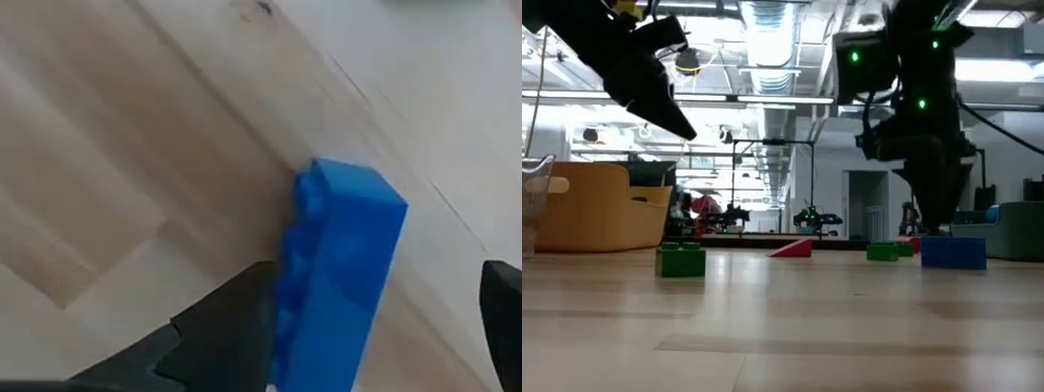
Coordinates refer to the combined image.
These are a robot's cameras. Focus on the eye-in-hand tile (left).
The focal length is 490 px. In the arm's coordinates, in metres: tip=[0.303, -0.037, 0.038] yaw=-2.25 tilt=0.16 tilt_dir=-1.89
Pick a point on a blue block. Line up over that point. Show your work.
Blue block: at (336, 289)
Where the gripper would land: (364, 261)
Gap right in the picture ≈ -0.007 m
Gap up in the picture ≈ -0.007 m
Picture right, in the arm's axes = (cos(yaw), sin(yaw)) = (cos(-2.25), sin(-2.25)) = (-0.628, -0.778)
Picture up, in the arm's axes = (-sin(yaw), cos(yaw)) = (0.778, -0.628)
Move = gap right · picture right + gap up · picture up = -0.007 · (-0.628, -0.778) + (-0.007) · (0.778, -0.628) = (-0.001, 0.010) m
Target = tip + move = (0.303, -0.037) + (-0.001, 0.010) = (0.302, -0.027) m
Distance to move = √((-0.001)² + 0.010²) = 0.010 m
Lined up before the move (within 0.02 m)? 0.010 < 0.02, so yes
